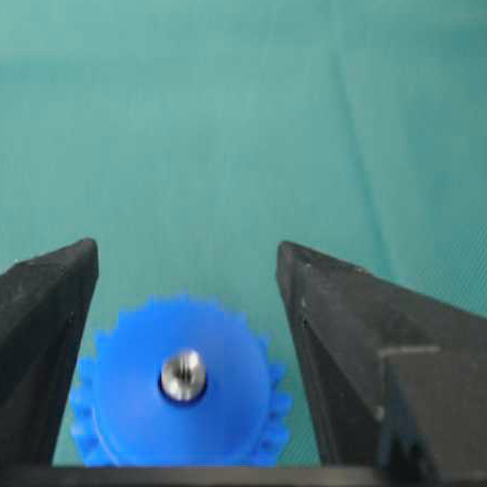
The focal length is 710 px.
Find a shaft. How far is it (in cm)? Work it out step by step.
Position in the image: (185, 373)
Opposite edges: (183, 350), (183, 401)
Size in the image = 401 - 350 = 51 px
Physical size: about 1.4 cm
Depth = focal length * physical size / size in the image = 710 * 1.4 / 51 = 19.5 cm
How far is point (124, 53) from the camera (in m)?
0.31
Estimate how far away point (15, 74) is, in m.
0.30
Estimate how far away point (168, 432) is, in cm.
18.8
